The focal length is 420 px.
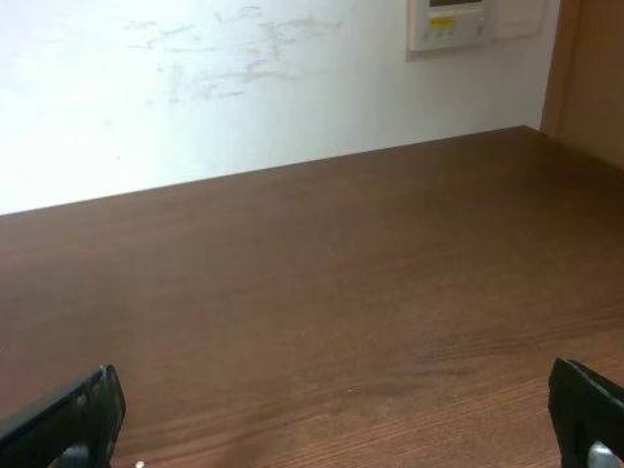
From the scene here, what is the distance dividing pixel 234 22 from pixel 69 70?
205 mm

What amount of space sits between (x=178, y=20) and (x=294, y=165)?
24.0 centimetres

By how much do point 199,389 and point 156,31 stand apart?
0.422 meters

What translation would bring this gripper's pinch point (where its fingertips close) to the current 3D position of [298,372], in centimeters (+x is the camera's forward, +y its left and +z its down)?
(21.4, 1.2, 6.7)

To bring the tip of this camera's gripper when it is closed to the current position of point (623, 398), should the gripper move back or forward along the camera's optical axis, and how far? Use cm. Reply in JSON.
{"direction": "back", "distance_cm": 2.3}

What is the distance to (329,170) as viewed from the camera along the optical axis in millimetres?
605

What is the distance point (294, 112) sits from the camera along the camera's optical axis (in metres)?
0.597

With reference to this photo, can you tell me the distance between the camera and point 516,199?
1.623 feet

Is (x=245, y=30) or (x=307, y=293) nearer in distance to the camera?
(x=307, y=293)

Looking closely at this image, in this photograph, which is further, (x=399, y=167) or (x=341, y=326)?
(x=399, y=167)

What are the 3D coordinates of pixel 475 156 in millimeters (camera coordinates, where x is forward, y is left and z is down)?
(611, -240, -114)

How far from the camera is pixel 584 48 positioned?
590mm

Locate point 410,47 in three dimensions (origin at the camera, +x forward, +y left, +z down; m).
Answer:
(0.583, -0.138, -0.261)

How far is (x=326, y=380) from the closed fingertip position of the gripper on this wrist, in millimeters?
217

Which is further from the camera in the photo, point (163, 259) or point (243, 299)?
point (163, 259)

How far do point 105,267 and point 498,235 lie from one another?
41.0cm

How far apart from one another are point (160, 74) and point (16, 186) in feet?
0.787

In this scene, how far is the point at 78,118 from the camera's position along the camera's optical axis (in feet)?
1.750

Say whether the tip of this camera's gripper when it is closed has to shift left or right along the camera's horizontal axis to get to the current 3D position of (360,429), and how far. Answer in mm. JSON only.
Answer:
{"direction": "right", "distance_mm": 29}

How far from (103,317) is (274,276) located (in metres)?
0.156

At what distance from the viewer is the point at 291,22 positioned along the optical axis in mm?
537

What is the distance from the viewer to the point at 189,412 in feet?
0.943

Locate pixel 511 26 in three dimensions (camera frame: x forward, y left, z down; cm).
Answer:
(59.9, -29.1, -30.2)

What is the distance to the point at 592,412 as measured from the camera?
7.7 cm

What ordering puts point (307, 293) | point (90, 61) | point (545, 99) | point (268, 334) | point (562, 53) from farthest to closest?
1. point (545, 99)
2. point (562, 53)
3. point (90, 61)
4. point (307, 293)
5. point (268, 334)

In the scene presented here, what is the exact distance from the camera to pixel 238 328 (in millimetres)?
353

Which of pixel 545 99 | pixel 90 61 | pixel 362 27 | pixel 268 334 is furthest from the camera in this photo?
pixel 545 99
